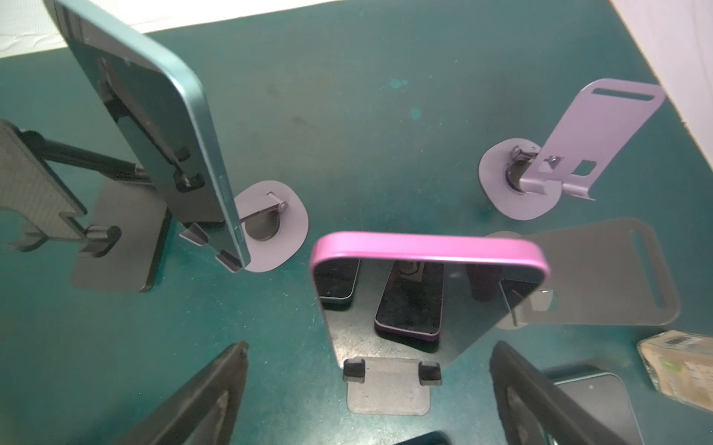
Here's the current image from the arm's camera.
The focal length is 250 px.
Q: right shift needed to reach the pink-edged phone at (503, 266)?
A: Yes.
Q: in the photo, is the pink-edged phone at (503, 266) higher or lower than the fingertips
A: Higher.
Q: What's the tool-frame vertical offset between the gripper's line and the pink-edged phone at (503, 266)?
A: Up: 4.5 centimetres.
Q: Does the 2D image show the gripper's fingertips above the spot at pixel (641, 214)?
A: No.
